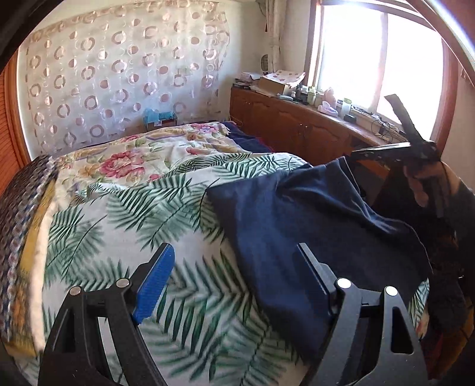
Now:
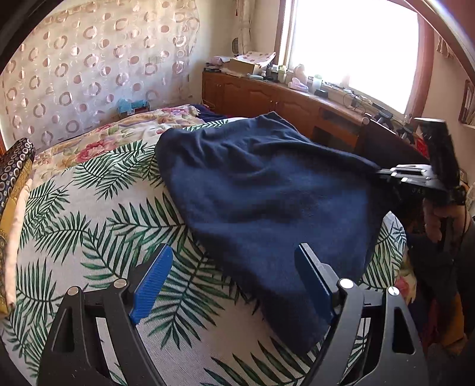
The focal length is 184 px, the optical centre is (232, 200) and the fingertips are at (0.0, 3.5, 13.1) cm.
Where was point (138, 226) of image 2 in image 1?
[198, 291]
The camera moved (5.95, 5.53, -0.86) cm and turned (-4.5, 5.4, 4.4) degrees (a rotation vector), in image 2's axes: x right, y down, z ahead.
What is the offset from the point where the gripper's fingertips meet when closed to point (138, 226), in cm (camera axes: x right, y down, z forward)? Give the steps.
In image 1: (198, 291)
Lens distortion: too large to triangulate
Depth by eye ≈ 18.7 cm
Right of the camera ≈ -10.6 cm
Down from the camera ≈ 2.9 cm
Offset = (right, down, depth) − fingertips = (-10.6, 2.9, 18.7) − (0.0, 3.5, 13.1) = (-10.6, -0.6, 5.6) cm
Between the fingers? no
